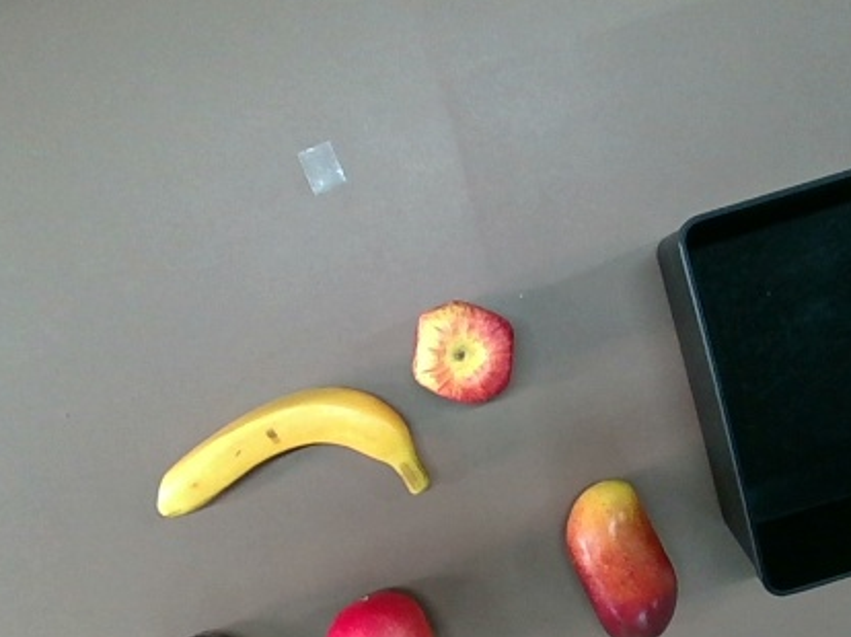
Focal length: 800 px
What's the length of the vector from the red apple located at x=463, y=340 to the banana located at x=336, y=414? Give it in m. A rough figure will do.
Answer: 0.10 m or so.
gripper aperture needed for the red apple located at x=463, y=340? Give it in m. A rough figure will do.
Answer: Looks like 0.06 m.
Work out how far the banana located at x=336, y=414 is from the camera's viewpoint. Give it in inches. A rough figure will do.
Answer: Looks like 21 in.
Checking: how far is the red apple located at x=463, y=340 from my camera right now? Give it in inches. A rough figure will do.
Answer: I'd say 20 in.
